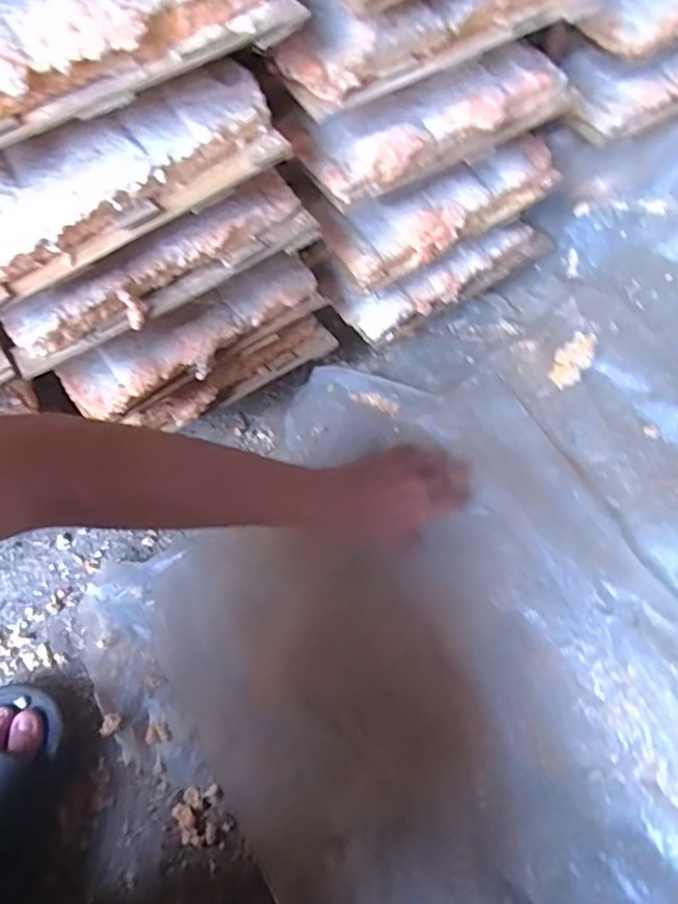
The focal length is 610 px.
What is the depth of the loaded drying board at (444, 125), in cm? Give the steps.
Opposite edges: (306, 169), (565, 75)
Actual size: about 21.3 cm
Apparent size = sqrt((565 - 306)^2 + (169 - 75)^2) = 276 px
Depth = focal length * actual size / apparent size = 610 * 21.3 / 276 = 47.1 cm
